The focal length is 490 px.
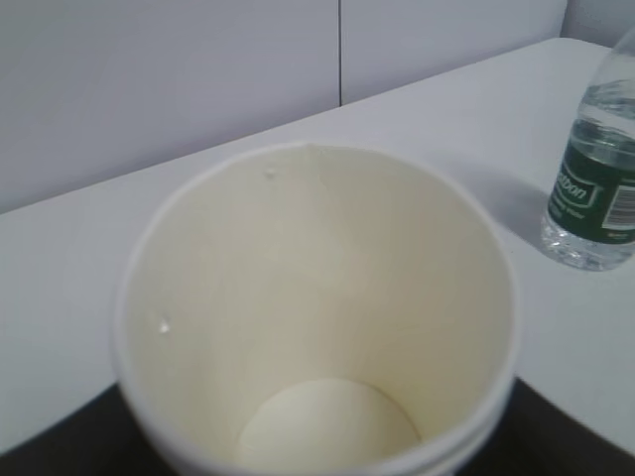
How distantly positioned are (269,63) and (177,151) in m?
0.119

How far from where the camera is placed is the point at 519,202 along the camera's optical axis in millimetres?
366

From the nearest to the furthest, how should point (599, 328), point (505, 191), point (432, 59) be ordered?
point (599, 328) → point (505, 191) → point (432, 59)

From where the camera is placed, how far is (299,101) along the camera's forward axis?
0.501 meters

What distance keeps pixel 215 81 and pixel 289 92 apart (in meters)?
0.081

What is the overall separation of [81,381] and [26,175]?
222mm

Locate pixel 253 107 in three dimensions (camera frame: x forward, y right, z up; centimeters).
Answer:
(47.3, -6.5, 11.4)

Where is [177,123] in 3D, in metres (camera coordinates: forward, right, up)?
(0.433, -0.127, 0.090)

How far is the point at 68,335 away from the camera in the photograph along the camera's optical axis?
9.61 inches

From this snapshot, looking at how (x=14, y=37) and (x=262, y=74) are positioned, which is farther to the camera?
(x=262, y=74)

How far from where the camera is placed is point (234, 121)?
0.467 meters

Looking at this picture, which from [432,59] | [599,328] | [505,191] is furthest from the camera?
[432,59]

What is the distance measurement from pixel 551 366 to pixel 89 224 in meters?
0.286

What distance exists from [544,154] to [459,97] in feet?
0.434

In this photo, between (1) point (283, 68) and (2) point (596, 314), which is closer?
(2) point (596, 314)

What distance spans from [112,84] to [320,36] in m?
0.201

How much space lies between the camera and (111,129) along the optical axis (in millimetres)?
401

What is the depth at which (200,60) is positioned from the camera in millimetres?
421

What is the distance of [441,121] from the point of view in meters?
0.478

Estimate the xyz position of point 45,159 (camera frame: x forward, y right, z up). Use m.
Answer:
(0.381, -0.213, 0.051)

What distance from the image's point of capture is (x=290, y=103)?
0.495 meters

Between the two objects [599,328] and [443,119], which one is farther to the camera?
[443,119]

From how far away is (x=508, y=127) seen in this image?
0.473 m
